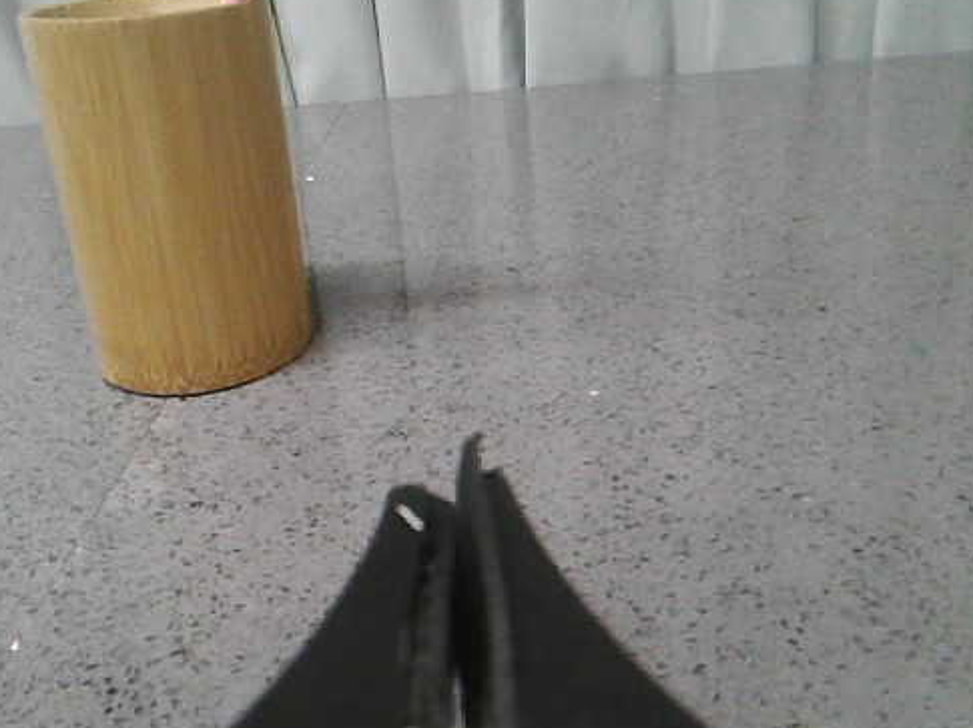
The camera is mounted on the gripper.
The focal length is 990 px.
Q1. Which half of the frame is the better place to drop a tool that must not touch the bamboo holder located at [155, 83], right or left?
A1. Right.

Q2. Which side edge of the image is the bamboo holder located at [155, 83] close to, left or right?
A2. Left.

